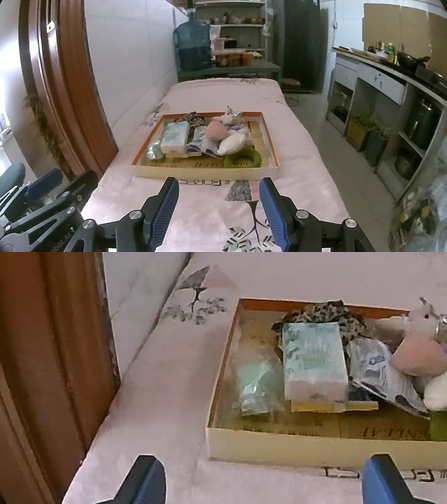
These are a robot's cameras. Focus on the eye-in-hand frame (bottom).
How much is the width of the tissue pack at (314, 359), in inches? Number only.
2.1
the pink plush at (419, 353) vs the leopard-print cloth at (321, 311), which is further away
leopard-print cloth
